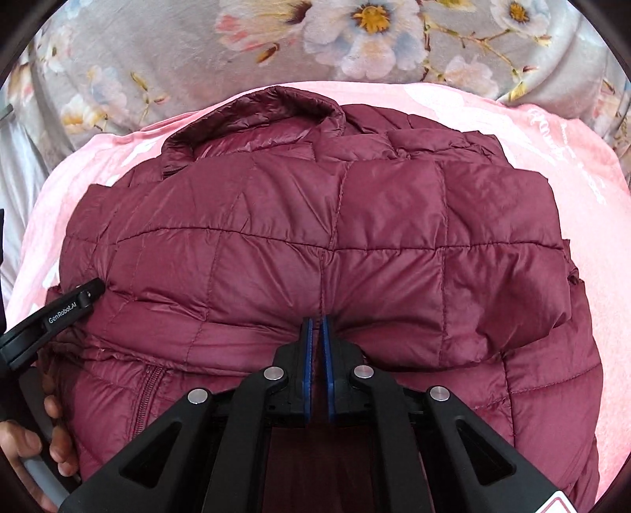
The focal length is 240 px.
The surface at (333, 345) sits 0.093 m from the camera.
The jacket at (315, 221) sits 0.127 m from the camera.
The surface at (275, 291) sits 0.116 m from the camera.
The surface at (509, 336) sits 0.077 m from the camera.
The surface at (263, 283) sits 0.116 m from the camera.
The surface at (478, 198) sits 0.099 m from the camera.
